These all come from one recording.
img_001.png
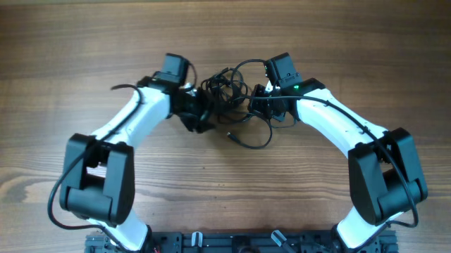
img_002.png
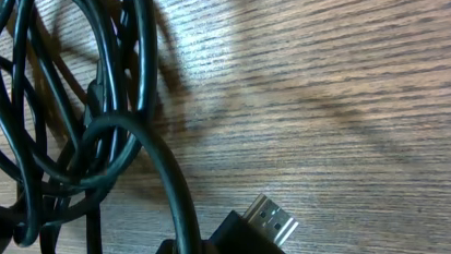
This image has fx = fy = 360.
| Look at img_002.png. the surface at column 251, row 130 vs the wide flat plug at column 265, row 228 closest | The wide flat plug at column 265, row 228. |
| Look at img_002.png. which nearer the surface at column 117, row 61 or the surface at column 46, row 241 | The surface at column 117, row 61. |
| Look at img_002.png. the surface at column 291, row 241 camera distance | 14.3 cm. |
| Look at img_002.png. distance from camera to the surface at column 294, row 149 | 13.2 cm. |
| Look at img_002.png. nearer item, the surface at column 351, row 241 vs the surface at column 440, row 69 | The surface at column 440, row 69. |
